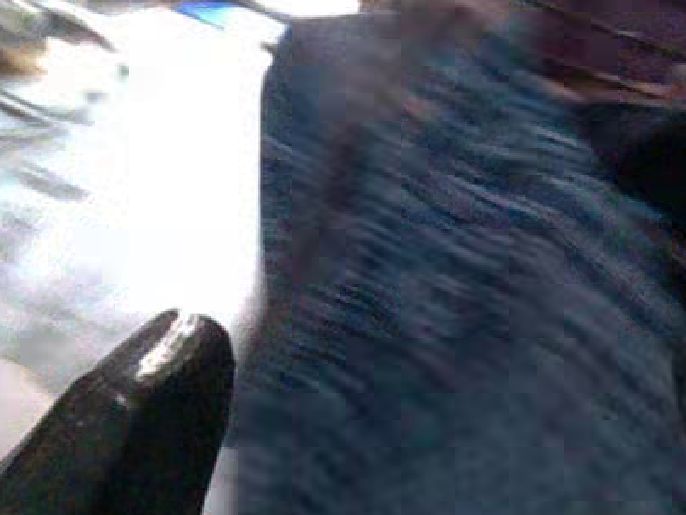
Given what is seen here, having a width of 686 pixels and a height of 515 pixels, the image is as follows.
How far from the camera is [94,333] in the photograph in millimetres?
1161

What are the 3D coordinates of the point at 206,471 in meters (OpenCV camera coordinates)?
(-0.018, 0.029, 0.094)

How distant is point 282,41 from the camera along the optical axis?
38.5 cm

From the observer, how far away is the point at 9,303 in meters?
1.17

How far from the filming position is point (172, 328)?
0.09 meters

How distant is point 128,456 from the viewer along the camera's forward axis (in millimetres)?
69

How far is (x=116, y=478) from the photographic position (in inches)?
2.61

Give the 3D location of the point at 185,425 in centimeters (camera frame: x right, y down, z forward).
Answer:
(-1.9, 2.0, 8.4)

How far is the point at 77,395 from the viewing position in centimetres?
7.6

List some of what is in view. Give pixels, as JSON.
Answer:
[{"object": "blue knitted garment", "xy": [488, 362]}]

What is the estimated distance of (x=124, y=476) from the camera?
0.07 metres
